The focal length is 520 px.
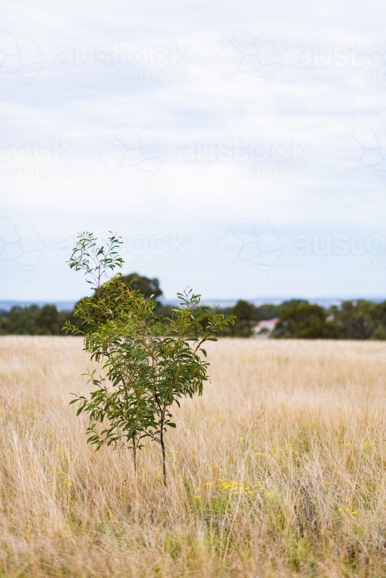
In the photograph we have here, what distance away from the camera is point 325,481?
183 inches

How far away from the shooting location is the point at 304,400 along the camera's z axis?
24.0 feet

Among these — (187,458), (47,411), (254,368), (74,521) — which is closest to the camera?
(74,521)

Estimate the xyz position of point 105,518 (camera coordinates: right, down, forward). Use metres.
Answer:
(-0.68, 1.78, 4.02)

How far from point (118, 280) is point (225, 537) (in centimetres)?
232

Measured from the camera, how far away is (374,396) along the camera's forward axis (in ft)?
27.2

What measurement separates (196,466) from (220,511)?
900 millimetres

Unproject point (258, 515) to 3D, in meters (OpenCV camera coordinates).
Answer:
(0.52, 1.78, 4.07)

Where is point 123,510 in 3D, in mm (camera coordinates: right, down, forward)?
(-559, 1782, 4180)

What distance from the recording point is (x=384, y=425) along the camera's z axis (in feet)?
19.9

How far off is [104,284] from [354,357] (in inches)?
388

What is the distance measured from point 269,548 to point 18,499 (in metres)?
2.02

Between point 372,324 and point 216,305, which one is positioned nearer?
point 216,305

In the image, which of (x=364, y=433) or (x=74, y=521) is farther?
(x=364, y=433)

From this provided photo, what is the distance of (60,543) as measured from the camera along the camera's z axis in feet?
11.9

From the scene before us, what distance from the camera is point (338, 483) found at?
15.3ft

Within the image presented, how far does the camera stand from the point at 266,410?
22.1 ft

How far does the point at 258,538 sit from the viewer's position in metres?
3.73

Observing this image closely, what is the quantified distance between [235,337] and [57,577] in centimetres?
1879

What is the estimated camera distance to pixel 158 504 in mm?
4195

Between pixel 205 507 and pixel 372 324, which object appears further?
pixel 372 324

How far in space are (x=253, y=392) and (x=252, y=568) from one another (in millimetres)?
4949

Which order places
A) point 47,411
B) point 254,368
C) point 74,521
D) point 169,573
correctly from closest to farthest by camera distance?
point 169,573 → point 74,521 → point 47,411 → point 254,368
